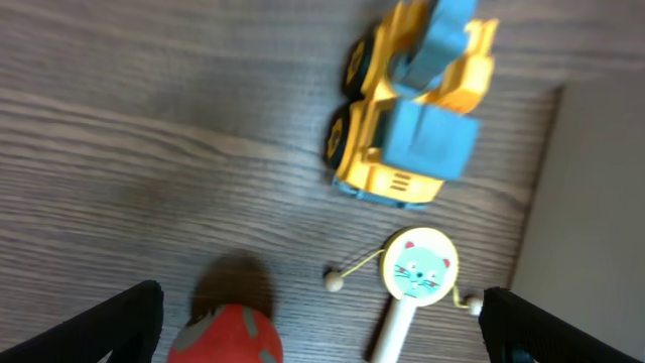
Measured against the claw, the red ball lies left.
